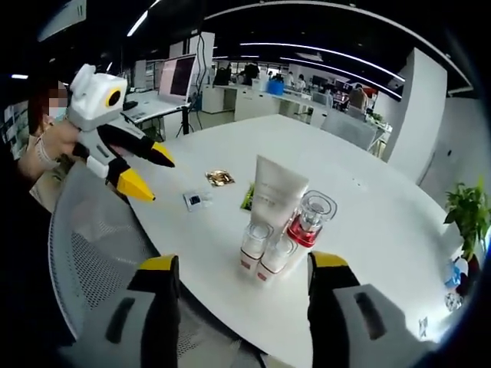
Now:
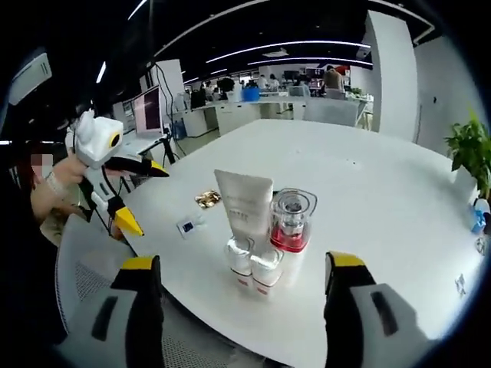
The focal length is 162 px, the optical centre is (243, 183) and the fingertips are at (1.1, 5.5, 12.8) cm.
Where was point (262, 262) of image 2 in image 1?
[277, 249]
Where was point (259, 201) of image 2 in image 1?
[291, 194]
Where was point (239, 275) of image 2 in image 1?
[247, 257]
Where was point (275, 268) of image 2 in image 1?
[286, 257]
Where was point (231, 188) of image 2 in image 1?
[268, 176]
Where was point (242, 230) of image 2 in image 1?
[263, 216]
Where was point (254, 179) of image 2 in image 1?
[292, 174]
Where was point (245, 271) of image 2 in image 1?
[254, 254]
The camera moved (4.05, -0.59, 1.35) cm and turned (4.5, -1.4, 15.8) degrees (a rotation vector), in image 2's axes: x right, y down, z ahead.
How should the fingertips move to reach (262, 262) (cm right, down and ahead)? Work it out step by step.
In image 1: (277, 249)
Lens distortion: small
Corrected for the turn = (277, 249) rotated by (-4.5, 1.4, -15.8) degrees = (302, 252)
Parallax in x = 302 − 262 = 40 px
Pixels from centre = 302 − 243 = 59 px
Depth = (focal length × move right − pixels from centre × move ahead) ÷ parallax = (162 × 4.05 − 59 × 1.35) ÷ 40 = (656.1 − 79.65) ÷ 40 = 576.45 ÷ 40 = 14.4 cm
Right of the camera ≈ 1.8 cm
Down from the camera ≈ 7.7 cm
From the fingertips = (right, down, depth) − fingertips = (1.8, 7.7, 14.4) − (1.1, 5.5, 12.8) = (0.7, 2.2, 1.6) cm
Between the fingers? no
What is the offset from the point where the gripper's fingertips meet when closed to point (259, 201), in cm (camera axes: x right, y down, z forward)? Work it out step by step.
In image 1: (291, 194)
Lens distortion: small
Corrected for the turn = (291, 194) rotated by (-4.5, 1.4, -15.8) degrees = (299, 193)
Parallax in x = 299 − 259 = 40 px
Pixels from centre = 299 − 243 = 56 px
Depth = (focal length × move right − pixels from centre × move ahead) ÷ parallax = (162 × 4.05 − 56 × 1.35) ÷ 40 = (656.1 − 75.6) ÷ 40 = 580.5 ÷ 40 = 14.5 cm
Right of the camera = (x − centre x) × depth ÷ focal length = (259 − 243) × 14.5 ÷ 162 = 1.4 cm
Down from the camera = (y − centre y) × depth ÷ focal length = (201 − 183) × 14.5 ÷ 162 = 1.6 cm
From the fingertips = (right, down, depth) − fingertips = (1.4, 1.6, 14.5) − (1.1, 5.5, 12.8) = (0.3, -3.9, 1.7) cm
Between the fingers? no
